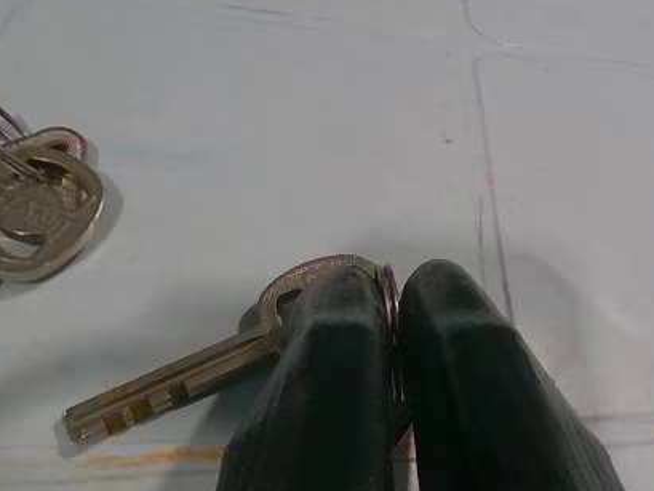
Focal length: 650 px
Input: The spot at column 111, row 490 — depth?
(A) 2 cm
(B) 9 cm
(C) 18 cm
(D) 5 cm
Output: B
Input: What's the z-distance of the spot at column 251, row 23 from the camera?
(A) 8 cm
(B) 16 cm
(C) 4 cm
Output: B
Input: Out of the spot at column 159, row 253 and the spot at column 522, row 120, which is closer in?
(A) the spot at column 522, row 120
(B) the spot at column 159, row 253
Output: B
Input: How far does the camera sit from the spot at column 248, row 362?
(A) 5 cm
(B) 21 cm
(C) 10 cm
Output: C
